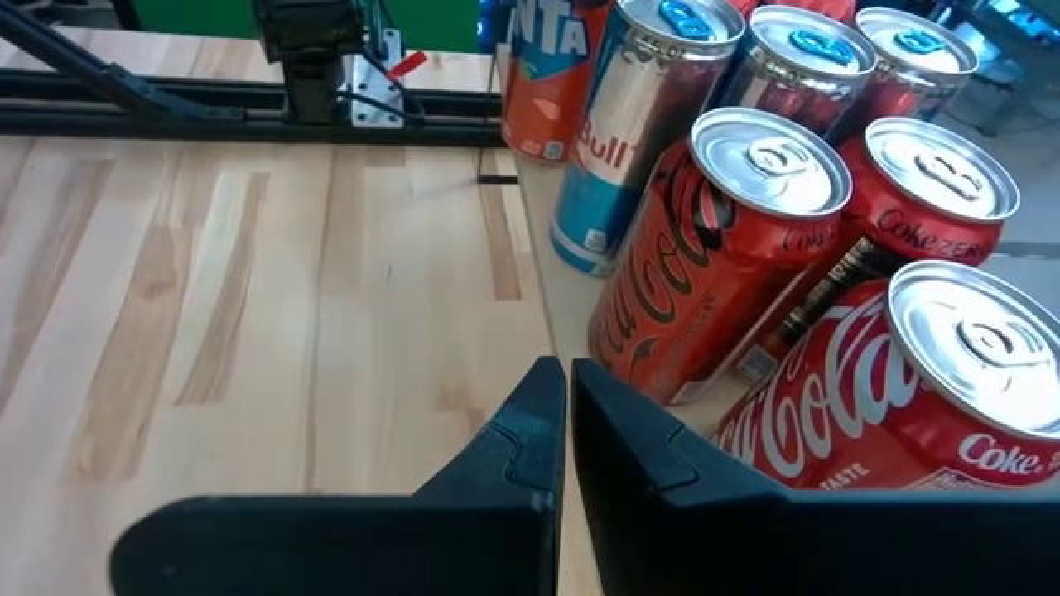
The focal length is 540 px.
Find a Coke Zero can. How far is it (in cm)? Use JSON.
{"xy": [929, 63], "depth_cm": 21.4}
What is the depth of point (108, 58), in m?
0.57
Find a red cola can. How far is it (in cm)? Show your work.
Pixel: (804, 68)
Opposite edges: (741, 48), (858, 93)
Size in pixels = √((858 - 741)² + (93 - 48)²) = 125 px
Real size ≈ 4.7 cm
Depth = focal length · real size / size in pixels = 540 · 4.7 / 125 = 20.3 cm
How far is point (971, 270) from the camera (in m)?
0.15
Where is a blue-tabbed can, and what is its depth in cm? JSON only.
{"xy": [671, 38], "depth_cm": 19.2}
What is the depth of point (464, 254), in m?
0.48
